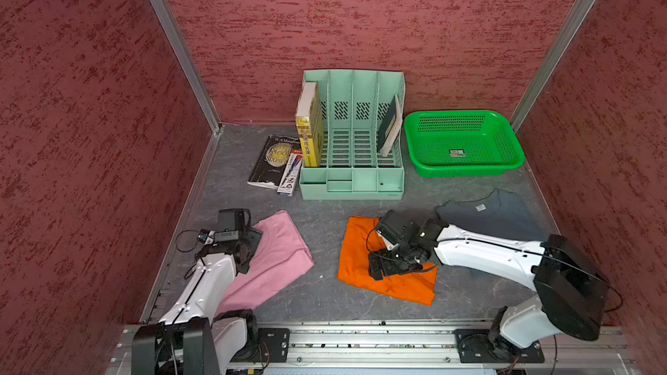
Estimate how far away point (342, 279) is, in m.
0.836
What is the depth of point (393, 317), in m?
0.800
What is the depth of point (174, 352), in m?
0.443
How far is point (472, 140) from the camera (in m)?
1.185
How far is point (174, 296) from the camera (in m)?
0.830
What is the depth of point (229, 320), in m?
0.644
